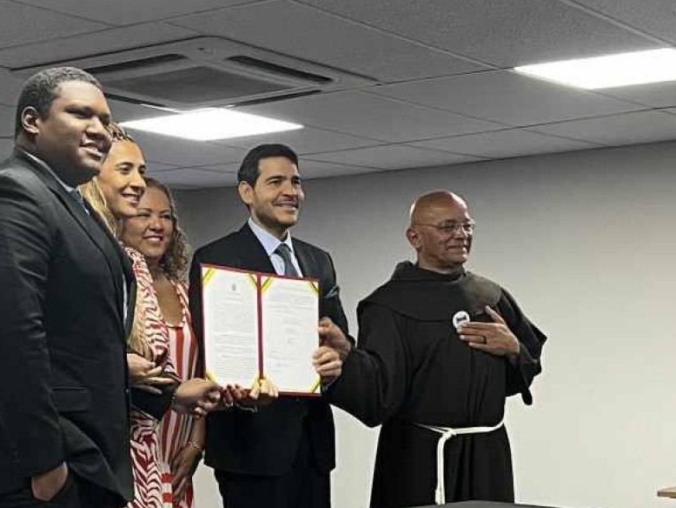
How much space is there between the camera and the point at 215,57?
4784 mm

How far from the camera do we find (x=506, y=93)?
5.58 m

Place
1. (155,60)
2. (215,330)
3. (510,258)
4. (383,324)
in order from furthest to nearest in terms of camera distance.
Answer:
(510,258), (155,60), (383,324), (215,330)

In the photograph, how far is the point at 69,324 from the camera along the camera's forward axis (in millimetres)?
2570

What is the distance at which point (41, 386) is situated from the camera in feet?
7.97

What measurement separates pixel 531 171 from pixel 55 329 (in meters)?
4.98

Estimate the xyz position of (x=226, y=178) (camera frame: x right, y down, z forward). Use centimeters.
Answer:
(-60, -40, 795)

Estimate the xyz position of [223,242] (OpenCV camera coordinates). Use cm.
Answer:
(-29, -3, 379)

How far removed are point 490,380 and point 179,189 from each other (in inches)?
181

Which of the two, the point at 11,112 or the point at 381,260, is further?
the point at 381,260

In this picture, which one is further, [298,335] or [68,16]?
[68,16]

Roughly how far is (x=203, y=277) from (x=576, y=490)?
13.6 ft

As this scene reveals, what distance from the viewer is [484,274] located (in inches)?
299

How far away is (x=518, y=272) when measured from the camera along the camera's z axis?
7.34 metres

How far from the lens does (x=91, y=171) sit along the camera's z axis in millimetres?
2740

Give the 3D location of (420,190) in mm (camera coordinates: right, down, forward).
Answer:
(418, -321, 7635)

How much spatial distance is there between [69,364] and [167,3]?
179 centimetres

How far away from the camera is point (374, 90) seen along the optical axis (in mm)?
5435

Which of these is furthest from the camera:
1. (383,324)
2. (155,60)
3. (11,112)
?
(11,112)

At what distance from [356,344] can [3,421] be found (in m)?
1.98

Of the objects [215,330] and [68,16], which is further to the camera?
[68,16]

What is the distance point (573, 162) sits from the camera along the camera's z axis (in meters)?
7.17

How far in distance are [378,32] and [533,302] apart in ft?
9.93
